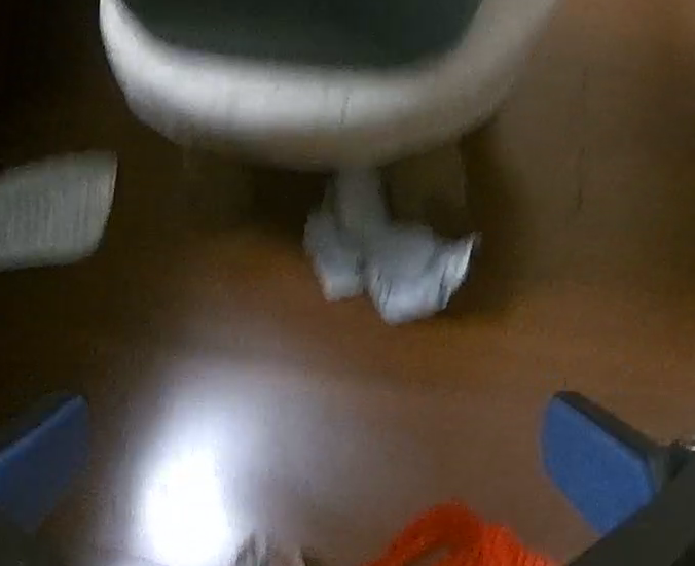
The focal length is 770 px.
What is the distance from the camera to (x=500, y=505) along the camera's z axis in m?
0.425

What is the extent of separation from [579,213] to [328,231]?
16.3 centimetres

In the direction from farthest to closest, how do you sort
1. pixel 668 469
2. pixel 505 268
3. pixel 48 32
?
pixel 48 32
pixel 505 268
pixel 668 469

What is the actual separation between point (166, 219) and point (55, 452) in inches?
16.69

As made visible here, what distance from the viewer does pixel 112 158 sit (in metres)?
0.539

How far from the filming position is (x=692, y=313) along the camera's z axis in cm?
43.8

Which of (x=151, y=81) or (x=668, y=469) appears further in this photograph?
(x=151, y=81)

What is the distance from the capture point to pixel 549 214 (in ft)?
1.588

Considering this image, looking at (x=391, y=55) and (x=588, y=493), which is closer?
(x=588, y=493)

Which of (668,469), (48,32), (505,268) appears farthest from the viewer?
(48,32)

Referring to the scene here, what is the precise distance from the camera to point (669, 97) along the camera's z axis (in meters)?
0.513

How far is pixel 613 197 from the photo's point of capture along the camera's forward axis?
18.98 inches

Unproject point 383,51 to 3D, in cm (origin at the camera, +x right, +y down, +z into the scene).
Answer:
(1.7, -10.8, 34.8)

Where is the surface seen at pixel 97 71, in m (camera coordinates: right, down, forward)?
(-0.202, -0.168, 0.578)

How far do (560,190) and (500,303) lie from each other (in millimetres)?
90

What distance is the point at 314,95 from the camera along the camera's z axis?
35.8cm

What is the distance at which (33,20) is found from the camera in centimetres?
61.5

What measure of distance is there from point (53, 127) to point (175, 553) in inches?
13.16

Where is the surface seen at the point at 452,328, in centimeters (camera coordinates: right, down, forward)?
(6.4, 2.8, 46.3)

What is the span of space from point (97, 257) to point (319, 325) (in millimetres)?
165

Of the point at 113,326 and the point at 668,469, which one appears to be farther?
the point at 113,326

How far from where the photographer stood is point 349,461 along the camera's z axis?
44.3cm

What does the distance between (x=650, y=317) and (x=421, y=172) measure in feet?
0.545
